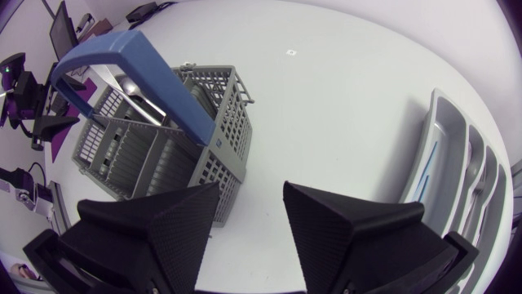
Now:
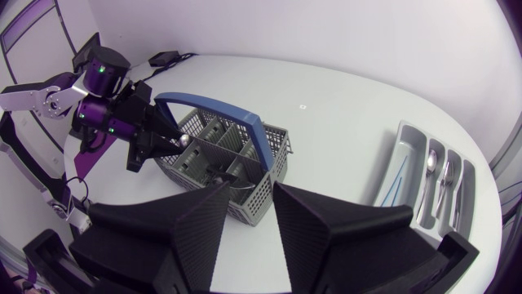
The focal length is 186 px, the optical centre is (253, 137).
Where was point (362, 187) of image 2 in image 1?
[373, 188]
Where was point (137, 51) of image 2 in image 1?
[118, 9]
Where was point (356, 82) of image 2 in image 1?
[367, 28]
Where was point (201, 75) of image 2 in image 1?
[173, 23]
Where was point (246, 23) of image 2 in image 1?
out of view
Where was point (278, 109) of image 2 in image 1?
[256, 55]
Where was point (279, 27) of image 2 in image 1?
out of view
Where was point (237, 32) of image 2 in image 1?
out of view
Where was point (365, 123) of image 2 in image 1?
[382, 84]
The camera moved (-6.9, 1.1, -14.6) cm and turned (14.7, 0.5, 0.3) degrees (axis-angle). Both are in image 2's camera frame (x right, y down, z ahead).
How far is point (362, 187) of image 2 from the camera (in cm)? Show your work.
In image 1: (373, 188)
Lens distortion: too large to triangulate
Depth by eye: about 32.1 cm
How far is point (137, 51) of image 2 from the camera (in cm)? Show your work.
In image 1: (118, 9)
Lens distortion: too large to triangulate
Depth by eye: about 136.7 cm
